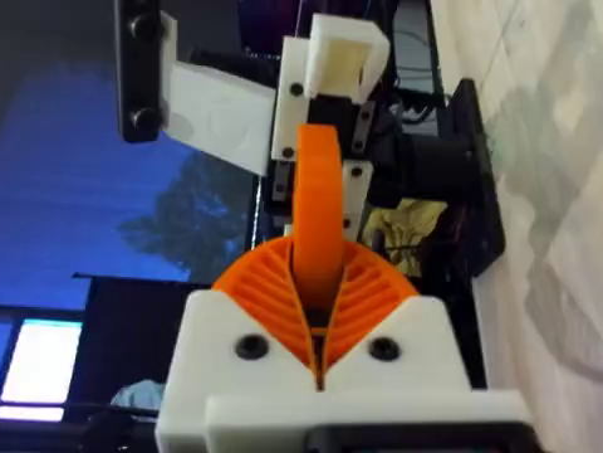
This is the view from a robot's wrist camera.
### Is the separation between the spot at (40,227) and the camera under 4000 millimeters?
Yes.

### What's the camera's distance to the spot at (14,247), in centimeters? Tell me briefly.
In this image, the depth of the spot at (14,247) is roughly 255.6 centimeters.

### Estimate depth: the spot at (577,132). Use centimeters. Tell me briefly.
Looking through the camera, the spot at (577,132) is about 29.7 centimeters away.

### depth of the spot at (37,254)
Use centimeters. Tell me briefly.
The distance from the camera to the spot at (37,254) is 255.4 centimeters.

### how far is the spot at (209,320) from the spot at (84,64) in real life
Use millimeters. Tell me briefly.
The distance from the spot at (84,64) to the spot at (209,320) is 3379 millimeters.

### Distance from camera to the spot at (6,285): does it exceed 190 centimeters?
Yes.

